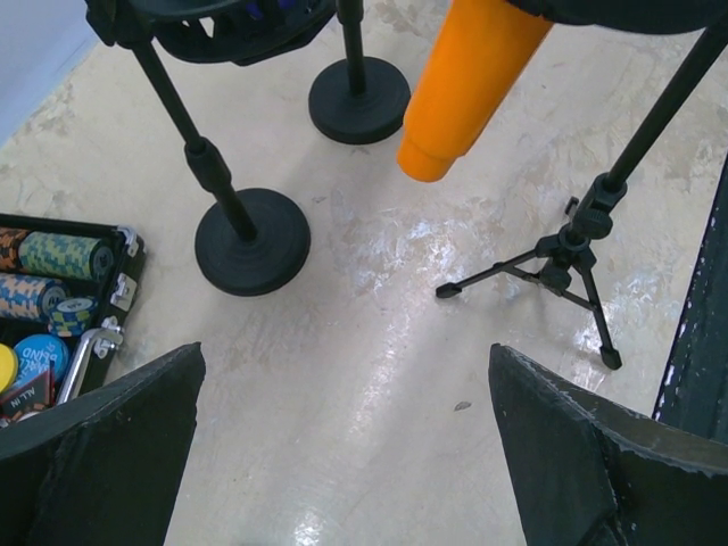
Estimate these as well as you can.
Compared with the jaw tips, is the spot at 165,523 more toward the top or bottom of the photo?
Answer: bottom
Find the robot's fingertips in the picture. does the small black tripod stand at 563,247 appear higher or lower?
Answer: higher
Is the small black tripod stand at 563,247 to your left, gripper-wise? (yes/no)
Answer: no
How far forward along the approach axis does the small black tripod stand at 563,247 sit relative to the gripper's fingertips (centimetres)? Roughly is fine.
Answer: 15
